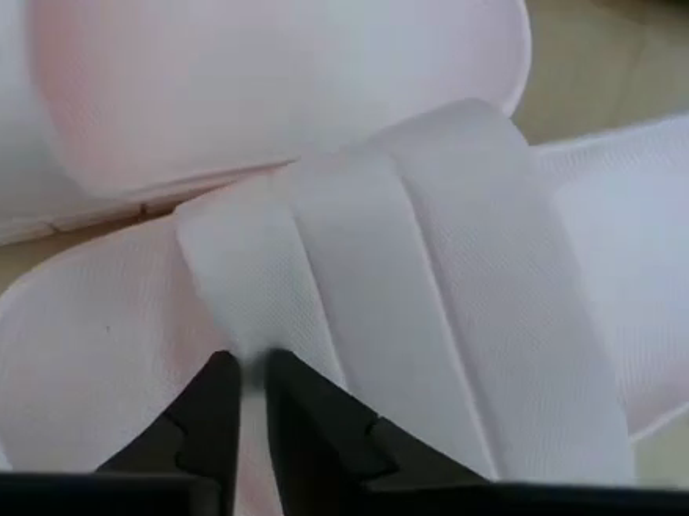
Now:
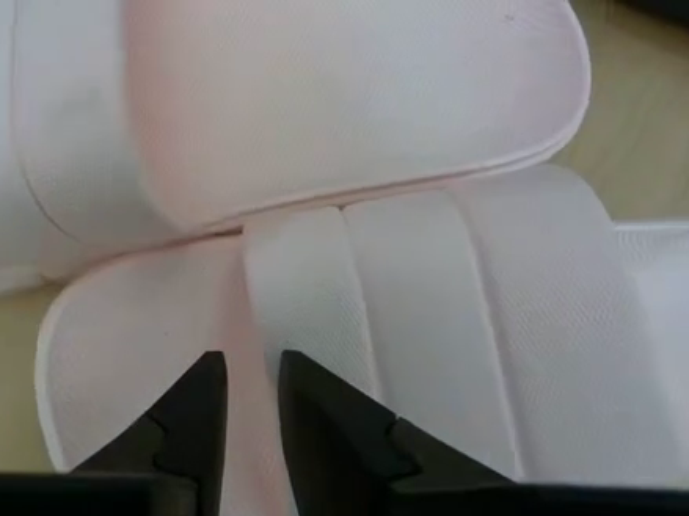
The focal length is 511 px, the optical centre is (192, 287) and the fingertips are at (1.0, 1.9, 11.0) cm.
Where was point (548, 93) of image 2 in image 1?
[492, 51]
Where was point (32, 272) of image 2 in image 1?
out of view
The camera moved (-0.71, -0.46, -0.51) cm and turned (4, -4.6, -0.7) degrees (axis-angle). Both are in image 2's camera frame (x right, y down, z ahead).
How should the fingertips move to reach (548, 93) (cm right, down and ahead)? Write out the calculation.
Match in image 1: (492, 51)
Lens distortion: small
Without the rotation = (492, 51) rotated by (-4, 4.6, 0.7) degrees = (543, 86)
Parallax in y = 86 − 93 = -7 px, too small to triangulate
Depth ≈ 14.9 cm
Right of the camera ≈ 10.5 cm
Down from the camera ≈ -5.8 cm
From the fingertips = (right, down, depth) − fingertips = (10.5, -5.8, 14.9) − (1.0, 1.9, 11.0) = (9.5, -7.7, 3.9) cm
Between the fingers? no
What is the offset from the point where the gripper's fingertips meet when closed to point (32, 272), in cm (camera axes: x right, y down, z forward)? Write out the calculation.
Match in image 1: out of view, so can't triangulate
Depth ≈ 13.3 cm
Right of the camera = (x − centre x) × depth / focal length = (32 − 192) × 13.3 / 511 = -4.2 cm
Down from the camera = (y − centre y) × depth / focal length = (272 − 287) × 13.3 / 511 = -0.4 cm
From the fingertips = (right, down, depth) − fingertips = (-4.2, -0.4, 13.3) − (1.0, 1.9, 11.0) = (-5.2, -2.3, 2.3) cm
Between the fingers? no
